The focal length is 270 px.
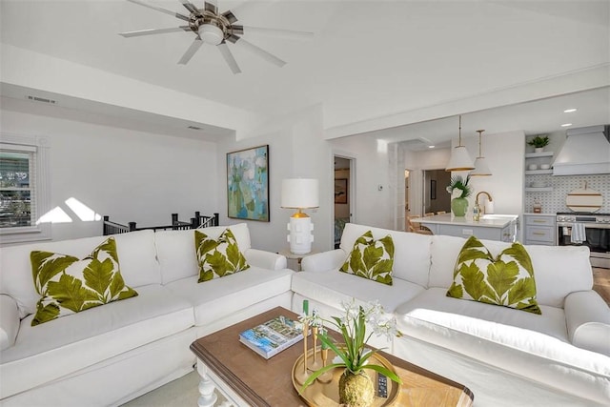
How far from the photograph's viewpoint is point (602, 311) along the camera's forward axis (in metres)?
1.38

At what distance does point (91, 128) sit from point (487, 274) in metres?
5.28

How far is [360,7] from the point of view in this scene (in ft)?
8.75

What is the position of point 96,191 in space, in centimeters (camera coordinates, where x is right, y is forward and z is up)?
(-321, 409, 19)

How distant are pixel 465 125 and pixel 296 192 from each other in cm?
343

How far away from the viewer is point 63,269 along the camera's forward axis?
1.75 m

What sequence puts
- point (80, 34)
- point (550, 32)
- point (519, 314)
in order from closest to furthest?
point (519, 314)
point (550, 32)
point (80, 34)

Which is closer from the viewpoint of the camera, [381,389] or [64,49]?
[381,389]

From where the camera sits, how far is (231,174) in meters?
5.08

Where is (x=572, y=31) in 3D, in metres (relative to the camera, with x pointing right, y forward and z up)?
(2.23, 2.22, 1.43)

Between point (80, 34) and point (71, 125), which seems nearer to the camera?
point (80, 34)

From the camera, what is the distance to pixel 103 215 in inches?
164

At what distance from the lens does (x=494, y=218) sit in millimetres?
3939

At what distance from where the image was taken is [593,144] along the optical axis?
4.46 m

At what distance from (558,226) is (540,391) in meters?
4.79

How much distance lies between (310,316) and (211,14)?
2.14m

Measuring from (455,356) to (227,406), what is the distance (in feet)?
4.25

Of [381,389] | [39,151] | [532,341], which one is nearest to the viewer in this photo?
[381,389]

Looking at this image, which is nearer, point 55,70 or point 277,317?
point 277,317

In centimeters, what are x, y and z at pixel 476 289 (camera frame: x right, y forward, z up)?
(116, 181, -58)

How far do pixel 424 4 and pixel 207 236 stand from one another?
3.06 meters

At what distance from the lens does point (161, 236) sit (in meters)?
2.43

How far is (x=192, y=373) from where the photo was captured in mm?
1882
